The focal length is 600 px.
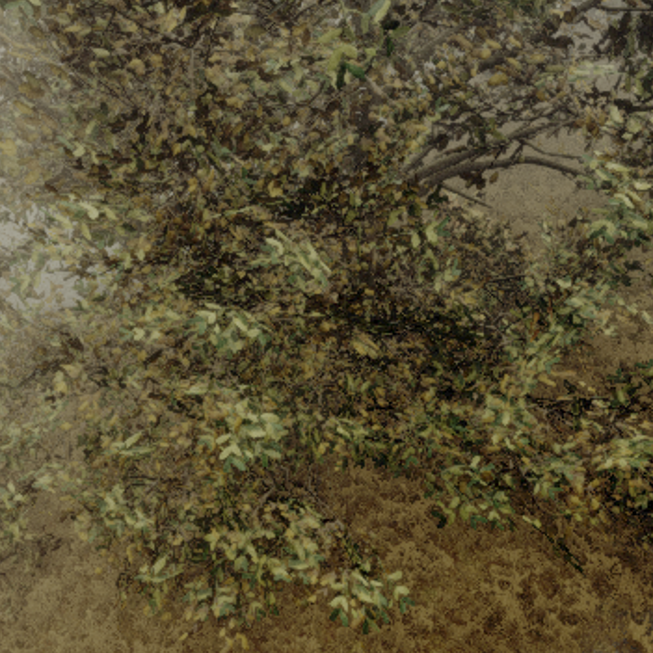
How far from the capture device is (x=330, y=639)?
10.7m

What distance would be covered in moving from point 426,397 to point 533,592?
5.08 m

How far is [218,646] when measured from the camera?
10.3 metres

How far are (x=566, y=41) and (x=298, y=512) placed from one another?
6.53m

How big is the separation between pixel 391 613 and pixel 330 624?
1.06 m

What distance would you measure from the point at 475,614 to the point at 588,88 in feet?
27.3

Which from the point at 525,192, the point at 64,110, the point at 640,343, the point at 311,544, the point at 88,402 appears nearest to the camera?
the point at 88,402

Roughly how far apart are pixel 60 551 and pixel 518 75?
37.8ft

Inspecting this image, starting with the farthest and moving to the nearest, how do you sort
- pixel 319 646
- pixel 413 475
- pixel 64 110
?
pixel 413 475 → pixel 319 646 → pixel 64 110

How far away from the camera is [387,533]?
38.4 ft

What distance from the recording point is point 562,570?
11.3 m

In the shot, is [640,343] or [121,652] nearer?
[121,652]

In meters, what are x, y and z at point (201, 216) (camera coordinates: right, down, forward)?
(-1.06, -0.93, 4.79)

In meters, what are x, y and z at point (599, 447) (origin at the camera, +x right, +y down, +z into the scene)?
(3.21, 1.39, 7.99)

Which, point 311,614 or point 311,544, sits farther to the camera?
point 311,614

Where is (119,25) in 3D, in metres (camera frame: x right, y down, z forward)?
(-2.02, -2.95, 5.28)

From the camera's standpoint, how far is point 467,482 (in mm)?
7638

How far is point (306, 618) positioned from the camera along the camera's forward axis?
1085 cm

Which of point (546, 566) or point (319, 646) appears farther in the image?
point (546, 566)

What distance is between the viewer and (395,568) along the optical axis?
11365 millimetres

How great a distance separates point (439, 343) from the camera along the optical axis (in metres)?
9.08

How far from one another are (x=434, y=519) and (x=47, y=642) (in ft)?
24.1

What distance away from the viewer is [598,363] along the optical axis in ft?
47.8
